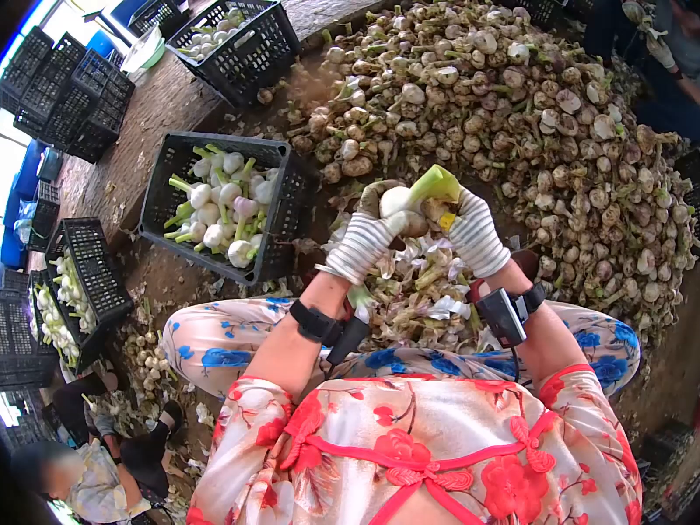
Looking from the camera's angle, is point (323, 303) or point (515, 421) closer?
point (515, 421)

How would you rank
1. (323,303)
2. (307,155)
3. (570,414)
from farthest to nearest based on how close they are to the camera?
(307,155), (323,303), (570,414)

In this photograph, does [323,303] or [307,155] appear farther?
[307,155]

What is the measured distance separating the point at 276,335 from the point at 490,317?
0.814 ft

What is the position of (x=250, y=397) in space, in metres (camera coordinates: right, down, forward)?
(-0.113, 0.152, 0.261)

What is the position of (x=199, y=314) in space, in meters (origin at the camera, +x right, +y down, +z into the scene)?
(-0.227, 0.079, 0.357)

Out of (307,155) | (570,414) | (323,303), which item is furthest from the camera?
(307,155)

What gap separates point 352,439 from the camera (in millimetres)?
177

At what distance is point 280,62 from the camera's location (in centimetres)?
63.4

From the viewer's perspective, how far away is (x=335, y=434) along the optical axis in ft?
0.629

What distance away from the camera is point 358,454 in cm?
16.3

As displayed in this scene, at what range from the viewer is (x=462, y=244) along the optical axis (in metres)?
0.289

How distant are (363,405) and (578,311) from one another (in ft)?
1.361

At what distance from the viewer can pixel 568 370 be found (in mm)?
223

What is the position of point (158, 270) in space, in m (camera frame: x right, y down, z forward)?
(-0.689, 0.036, 0.787)

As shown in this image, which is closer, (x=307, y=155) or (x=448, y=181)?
(x=448, y=181)

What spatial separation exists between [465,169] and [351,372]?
1.873ft

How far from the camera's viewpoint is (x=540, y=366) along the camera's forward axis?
0.849ft

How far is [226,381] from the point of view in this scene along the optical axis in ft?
1.099

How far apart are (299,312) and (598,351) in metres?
0.446

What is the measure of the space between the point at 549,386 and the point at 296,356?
0.314 m

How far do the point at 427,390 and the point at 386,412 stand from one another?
0.048 metres

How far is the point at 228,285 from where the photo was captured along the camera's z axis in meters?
0.746
